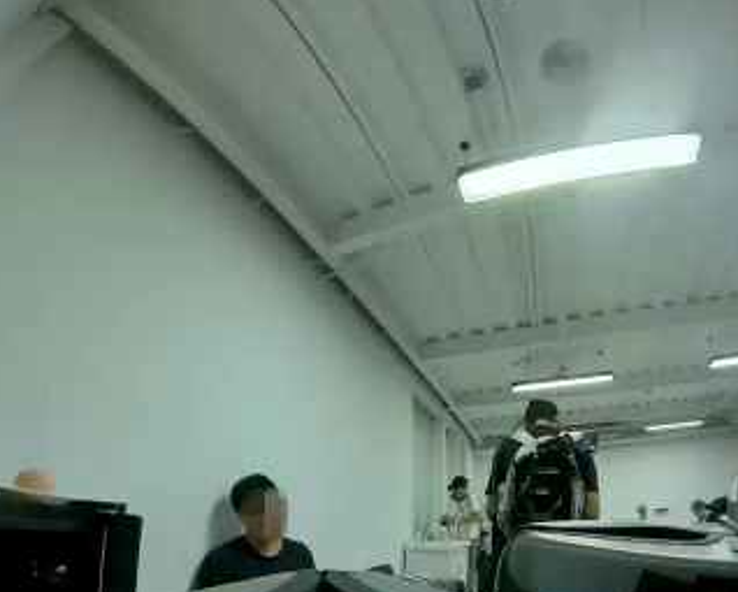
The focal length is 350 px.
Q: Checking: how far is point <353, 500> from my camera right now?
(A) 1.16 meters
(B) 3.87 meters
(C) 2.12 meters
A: (C) 2.12 meters
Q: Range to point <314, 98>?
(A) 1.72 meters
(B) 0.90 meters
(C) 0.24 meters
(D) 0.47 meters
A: (A) 1.72 meters
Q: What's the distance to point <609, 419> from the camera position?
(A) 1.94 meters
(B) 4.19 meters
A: (B) 4.19 meters
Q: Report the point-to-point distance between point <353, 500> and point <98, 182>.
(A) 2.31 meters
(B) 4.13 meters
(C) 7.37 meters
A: (A) 2.31 meters
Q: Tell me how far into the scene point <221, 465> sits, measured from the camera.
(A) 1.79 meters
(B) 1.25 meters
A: (B) 1.25 meters
